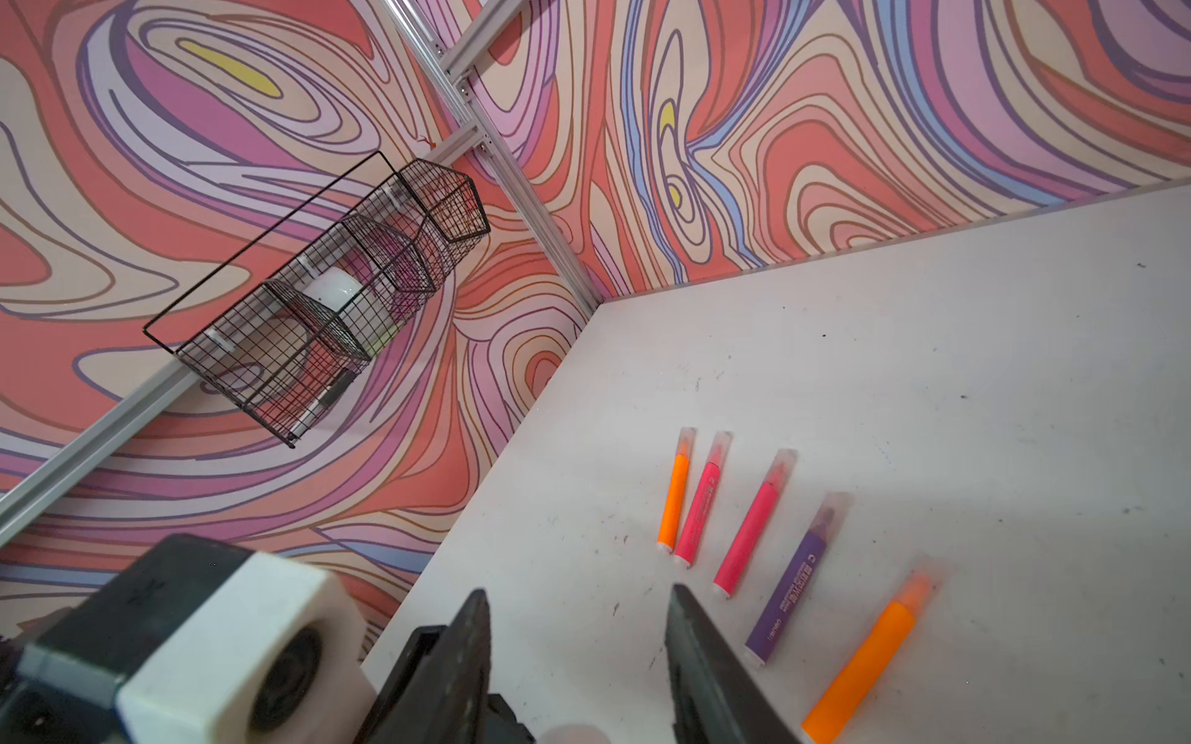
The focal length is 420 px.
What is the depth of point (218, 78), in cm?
50.6
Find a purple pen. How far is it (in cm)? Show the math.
Location: (808, 556)
Edge pixels: (754, 656), (843, 492)
Apparent span = sqrt((843 - 754)^2 + (656 - 492)^2) = 187 px
Actual span ≈ 13.8 cm
Distance = focal length * actual span / apparent span = 420 * 13.8 / 187 = 31.0 cm
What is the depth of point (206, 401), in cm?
49.6
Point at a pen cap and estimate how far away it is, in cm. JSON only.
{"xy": [721, 442], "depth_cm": 43.8}
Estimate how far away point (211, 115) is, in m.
0.501
